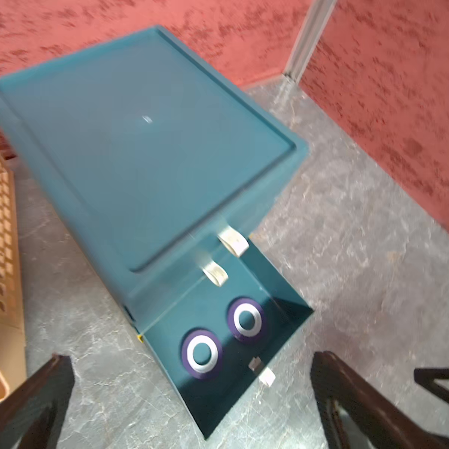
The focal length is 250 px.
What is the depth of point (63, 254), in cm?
37.4
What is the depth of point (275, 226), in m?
0.439
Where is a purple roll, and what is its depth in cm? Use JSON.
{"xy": [201, 371], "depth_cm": 32.1}
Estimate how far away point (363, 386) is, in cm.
7.3
